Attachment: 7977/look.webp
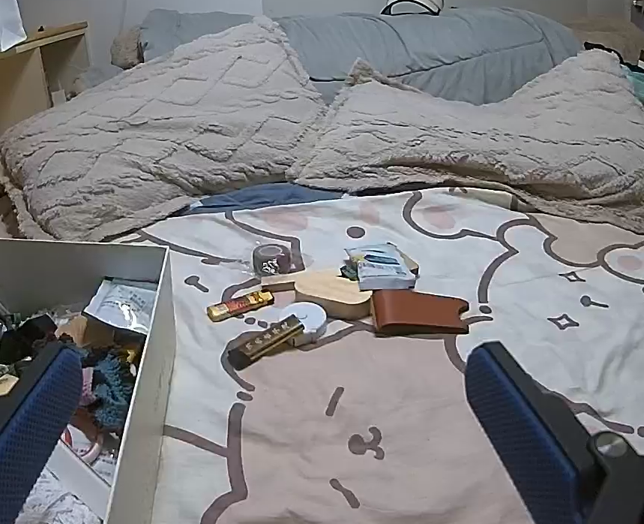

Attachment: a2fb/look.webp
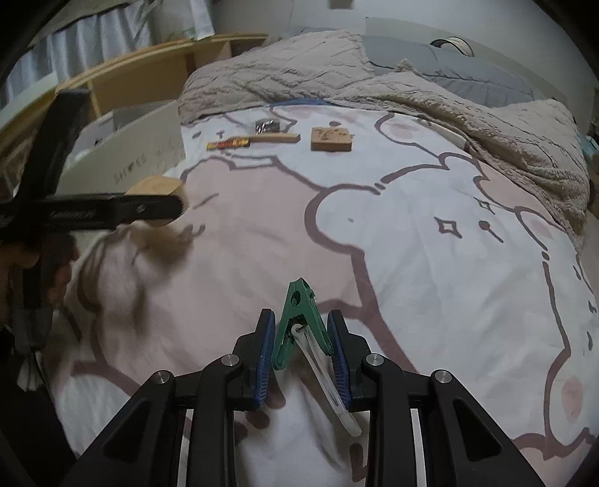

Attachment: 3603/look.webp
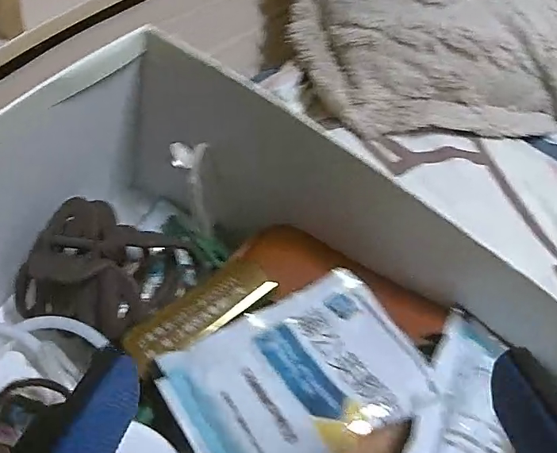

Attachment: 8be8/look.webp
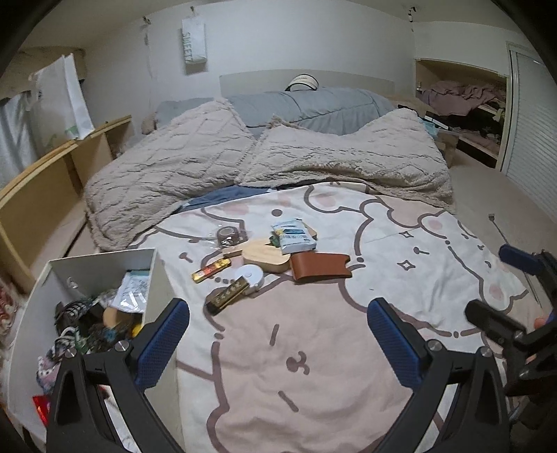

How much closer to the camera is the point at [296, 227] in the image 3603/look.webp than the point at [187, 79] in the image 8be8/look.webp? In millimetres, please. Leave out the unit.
624
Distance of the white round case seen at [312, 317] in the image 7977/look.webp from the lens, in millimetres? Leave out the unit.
495
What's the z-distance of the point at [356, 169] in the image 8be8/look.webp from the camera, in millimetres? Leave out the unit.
535
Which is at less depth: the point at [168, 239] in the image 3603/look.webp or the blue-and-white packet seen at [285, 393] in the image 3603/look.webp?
blue-and-white packet seen at [285, 393] in the image 3603/look.webp
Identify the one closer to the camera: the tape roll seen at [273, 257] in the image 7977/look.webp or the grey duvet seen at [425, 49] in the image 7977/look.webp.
tape roll
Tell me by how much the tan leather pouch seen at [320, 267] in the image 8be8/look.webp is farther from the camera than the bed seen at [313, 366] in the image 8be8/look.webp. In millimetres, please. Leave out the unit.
113
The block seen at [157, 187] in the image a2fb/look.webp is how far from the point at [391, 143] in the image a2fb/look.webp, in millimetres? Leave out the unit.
349
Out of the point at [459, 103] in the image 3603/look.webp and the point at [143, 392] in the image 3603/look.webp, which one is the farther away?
point at [459, 103] in the image 3603/look.webp
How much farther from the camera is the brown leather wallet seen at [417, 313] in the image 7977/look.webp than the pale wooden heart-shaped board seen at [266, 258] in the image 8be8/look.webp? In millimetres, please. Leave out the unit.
102
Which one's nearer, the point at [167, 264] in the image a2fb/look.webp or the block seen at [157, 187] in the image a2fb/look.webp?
block seen at [157, 187] in the image a2fb/look.webp
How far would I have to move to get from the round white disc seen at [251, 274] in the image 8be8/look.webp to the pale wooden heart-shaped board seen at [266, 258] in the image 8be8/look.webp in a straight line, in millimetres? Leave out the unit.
39
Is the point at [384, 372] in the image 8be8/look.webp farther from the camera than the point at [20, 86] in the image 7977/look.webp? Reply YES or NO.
NO
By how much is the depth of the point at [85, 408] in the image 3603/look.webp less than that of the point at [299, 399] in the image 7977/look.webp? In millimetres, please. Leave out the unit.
323
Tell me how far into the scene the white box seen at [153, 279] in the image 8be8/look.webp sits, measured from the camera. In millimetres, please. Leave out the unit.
245
